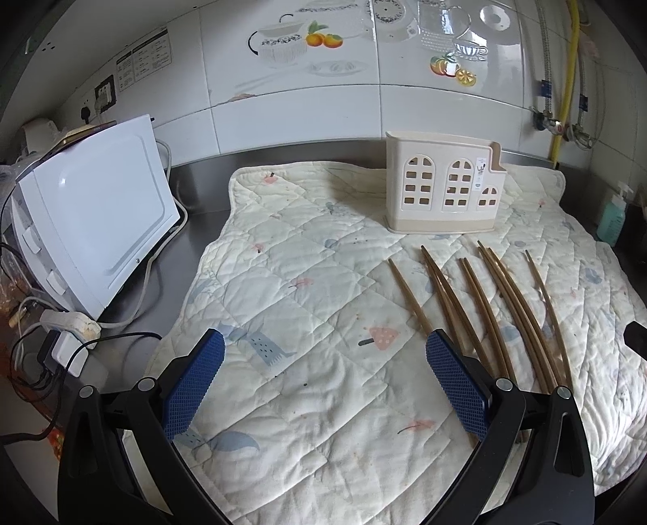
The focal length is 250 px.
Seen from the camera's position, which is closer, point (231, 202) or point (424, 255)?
point (424, 255)

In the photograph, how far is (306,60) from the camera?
339 millimetres

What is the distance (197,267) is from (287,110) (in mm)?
324

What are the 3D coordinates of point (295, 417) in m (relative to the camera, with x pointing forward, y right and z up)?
(0.168, -0.024, -0.124)

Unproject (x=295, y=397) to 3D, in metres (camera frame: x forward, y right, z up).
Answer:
(0.183, -0.025, -0.112)

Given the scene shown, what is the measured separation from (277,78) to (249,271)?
0.352 m

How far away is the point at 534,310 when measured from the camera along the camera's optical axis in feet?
0.698

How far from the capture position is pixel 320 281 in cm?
29.2

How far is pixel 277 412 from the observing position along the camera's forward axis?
172mm

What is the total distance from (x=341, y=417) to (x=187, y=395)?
0.443ft

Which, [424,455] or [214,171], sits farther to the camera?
[214,171]

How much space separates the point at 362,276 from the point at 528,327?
0.206 m

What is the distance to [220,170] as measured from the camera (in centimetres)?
46.3

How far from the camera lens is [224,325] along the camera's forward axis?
0.247 metres

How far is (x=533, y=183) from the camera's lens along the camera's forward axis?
0.400m

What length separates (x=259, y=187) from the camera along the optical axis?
460 mm

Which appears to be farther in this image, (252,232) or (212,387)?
(252,232)
